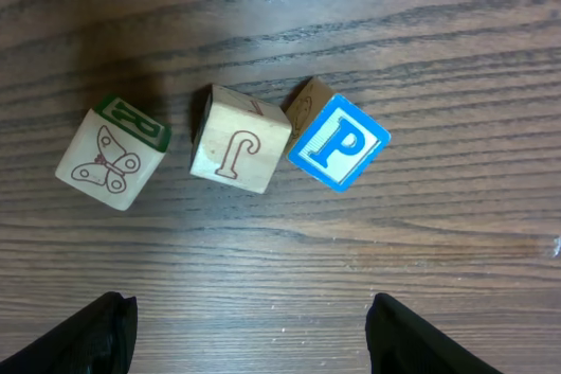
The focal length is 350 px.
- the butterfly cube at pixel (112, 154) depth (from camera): 12.2 centimetres.
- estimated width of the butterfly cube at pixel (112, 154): 2.9 centimetres.
